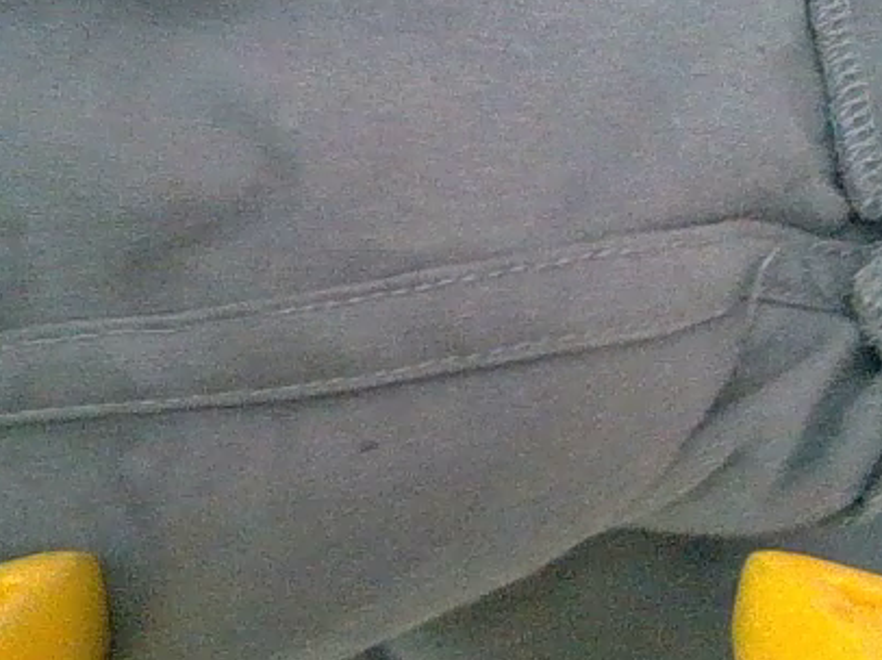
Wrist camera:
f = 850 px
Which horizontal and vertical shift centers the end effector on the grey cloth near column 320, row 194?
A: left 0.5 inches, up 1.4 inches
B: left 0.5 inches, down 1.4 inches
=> A
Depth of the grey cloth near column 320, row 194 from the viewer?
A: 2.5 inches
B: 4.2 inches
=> B
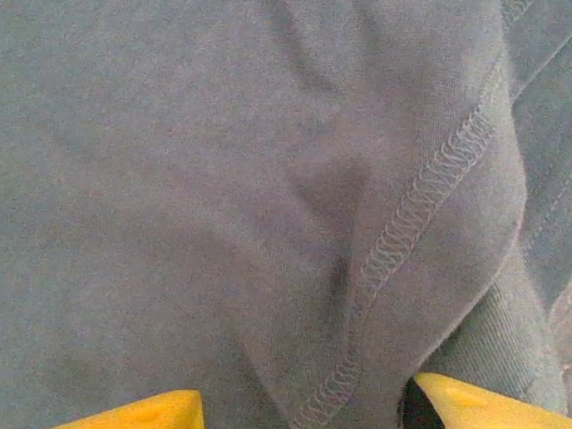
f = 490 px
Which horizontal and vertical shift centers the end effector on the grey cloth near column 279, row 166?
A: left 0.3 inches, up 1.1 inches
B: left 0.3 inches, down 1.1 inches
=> A
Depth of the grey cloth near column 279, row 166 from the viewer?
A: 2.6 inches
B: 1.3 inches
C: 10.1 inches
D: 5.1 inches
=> D
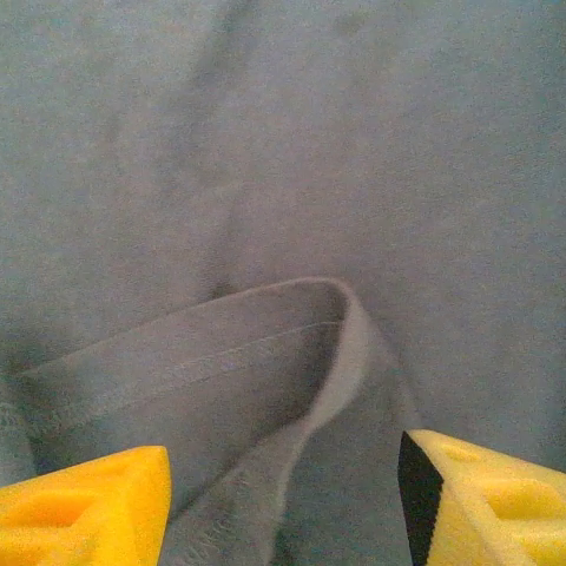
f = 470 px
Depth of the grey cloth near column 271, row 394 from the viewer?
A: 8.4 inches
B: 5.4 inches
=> B
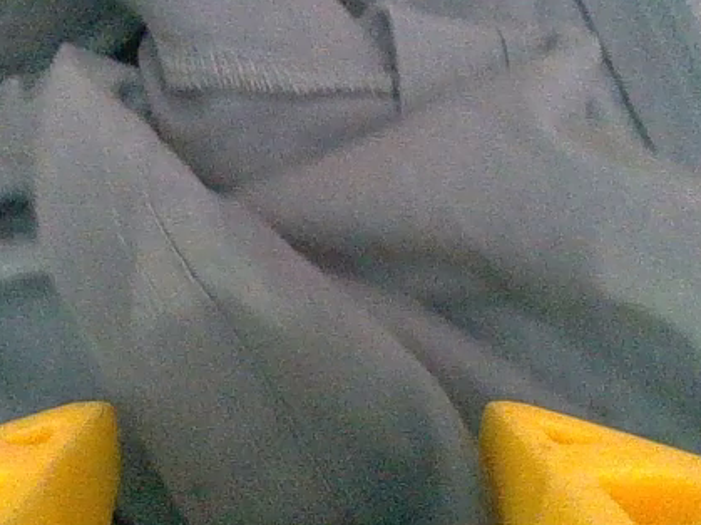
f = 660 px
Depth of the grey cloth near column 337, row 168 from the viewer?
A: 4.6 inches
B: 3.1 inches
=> A
